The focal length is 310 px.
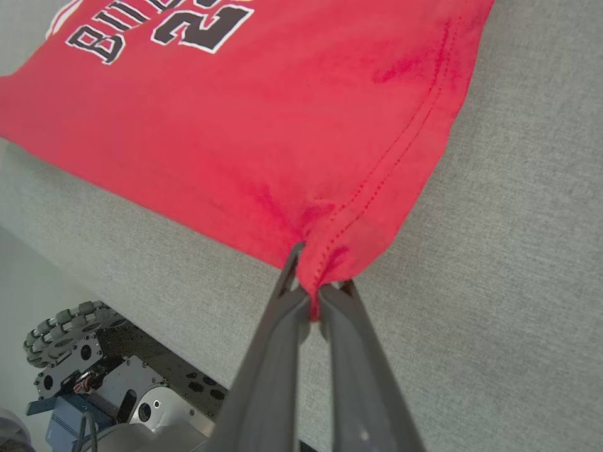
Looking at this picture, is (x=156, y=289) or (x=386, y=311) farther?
(x=156, y=289)

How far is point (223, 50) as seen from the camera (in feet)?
0.704

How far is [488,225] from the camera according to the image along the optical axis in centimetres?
17.4

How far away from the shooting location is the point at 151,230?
0.247m

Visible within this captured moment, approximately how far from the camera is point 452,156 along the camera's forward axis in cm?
18.5

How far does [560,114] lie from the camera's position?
0.565ft

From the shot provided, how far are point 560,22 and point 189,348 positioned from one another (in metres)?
0.329

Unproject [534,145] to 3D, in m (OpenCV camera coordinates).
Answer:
(0.133, -0.046, 0.173)

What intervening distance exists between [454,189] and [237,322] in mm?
164

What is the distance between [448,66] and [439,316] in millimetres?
141

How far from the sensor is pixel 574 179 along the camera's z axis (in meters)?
0.165

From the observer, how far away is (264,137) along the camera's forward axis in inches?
7.23

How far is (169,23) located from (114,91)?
2.78 inches

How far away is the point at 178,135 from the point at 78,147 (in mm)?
86

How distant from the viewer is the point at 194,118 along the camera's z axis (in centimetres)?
20.2

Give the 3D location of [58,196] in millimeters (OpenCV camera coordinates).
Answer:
(-231, -28, 291)

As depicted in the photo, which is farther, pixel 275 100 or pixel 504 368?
pixel 275 100

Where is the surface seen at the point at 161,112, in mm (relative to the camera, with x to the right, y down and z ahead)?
(-96, -79, 212)

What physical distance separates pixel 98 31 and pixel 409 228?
0.995ft

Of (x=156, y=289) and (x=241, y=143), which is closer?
(x=241, y=143)

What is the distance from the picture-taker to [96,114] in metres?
0.228
